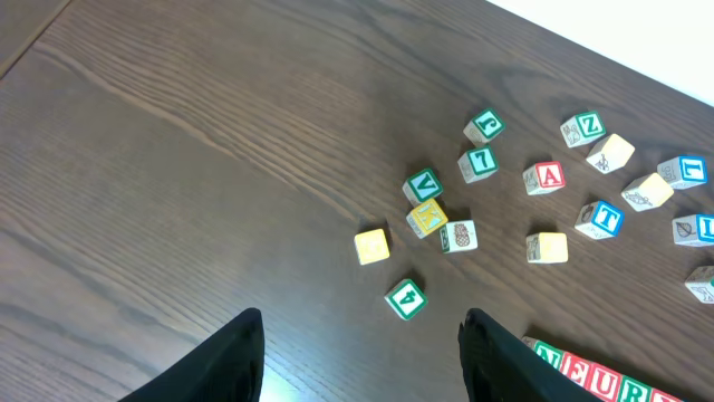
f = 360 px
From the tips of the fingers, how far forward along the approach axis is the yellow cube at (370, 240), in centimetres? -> 24.6 cm along the approach axis.
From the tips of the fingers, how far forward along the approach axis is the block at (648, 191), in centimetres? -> 29.5 cm along the approach axis.
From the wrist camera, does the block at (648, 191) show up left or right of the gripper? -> Right, as far as I can tell.
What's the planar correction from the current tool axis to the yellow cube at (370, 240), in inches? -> The gripper should go 0.5 in right and 5.0 in down.
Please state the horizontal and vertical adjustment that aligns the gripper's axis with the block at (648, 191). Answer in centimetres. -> To center the block at (648, 191) on the tool axis, the gripper moves 32.3 cm right and 9.4 cm down.
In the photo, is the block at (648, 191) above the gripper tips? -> Yes.
